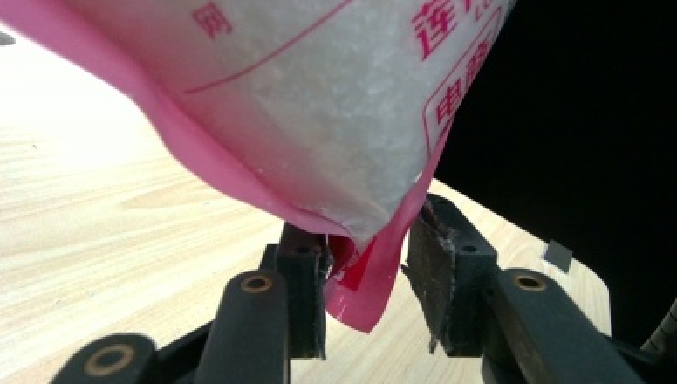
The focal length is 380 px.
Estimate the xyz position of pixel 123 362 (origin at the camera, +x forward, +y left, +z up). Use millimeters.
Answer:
(54, 31, -25)

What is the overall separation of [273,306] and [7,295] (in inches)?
5.26

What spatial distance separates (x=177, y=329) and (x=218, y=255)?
46 mm

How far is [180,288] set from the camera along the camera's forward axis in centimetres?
16.5

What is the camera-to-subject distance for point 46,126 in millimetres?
235

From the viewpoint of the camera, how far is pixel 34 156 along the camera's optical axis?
208 millimetres

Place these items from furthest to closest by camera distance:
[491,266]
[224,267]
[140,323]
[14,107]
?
1. [14,107]
2. [224,267]
3. [140,323]
4. [491,266]

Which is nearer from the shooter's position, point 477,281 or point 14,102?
point 477,281

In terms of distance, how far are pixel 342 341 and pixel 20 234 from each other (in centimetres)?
14.7

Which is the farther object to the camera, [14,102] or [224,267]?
[14,102]

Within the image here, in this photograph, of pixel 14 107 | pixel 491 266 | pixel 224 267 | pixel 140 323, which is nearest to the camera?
pixel 491 266

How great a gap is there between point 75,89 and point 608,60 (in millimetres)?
502

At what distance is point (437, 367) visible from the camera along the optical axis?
0.173 meters

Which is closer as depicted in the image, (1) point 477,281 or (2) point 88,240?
(1) point 477,281

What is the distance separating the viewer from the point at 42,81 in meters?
0.283

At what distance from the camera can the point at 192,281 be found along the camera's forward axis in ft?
0.556

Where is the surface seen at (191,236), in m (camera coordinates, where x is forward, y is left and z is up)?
(0.194, 0.076, -0.023)

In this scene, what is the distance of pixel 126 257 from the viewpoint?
17.0 cm

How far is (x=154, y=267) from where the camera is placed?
0.170m

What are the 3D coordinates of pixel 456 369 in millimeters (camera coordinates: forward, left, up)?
(175, -55, -83)

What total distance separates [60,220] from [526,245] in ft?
1.011

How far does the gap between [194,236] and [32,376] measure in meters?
0.087

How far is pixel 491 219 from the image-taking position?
320 millimetres
